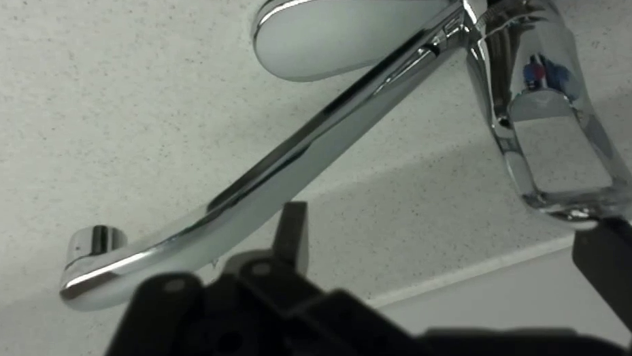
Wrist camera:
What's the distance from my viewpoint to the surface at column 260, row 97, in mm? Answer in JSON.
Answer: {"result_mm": 319}
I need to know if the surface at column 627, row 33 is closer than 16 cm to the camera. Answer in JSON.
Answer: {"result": false}
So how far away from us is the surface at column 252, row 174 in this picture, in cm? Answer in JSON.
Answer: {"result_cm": 19.8}
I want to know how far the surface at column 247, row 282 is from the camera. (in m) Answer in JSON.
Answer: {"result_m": 0.113}
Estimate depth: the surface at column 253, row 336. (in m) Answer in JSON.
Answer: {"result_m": 0.119}
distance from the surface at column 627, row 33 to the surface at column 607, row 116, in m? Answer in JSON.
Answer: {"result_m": 0.059}
